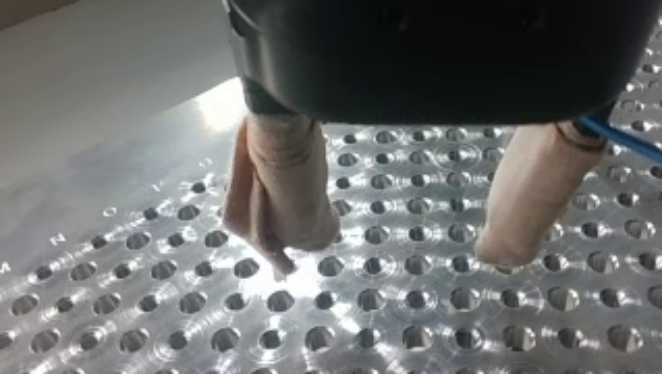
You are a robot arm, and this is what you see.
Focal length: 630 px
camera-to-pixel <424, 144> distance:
250 millimetres.
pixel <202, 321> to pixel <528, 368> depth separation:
31 millimetres.
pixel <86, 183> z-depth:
262 millimetres.
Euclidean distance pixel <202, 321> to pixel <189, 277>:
20 millimetres.
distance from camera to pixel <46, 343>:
201 millimetres.
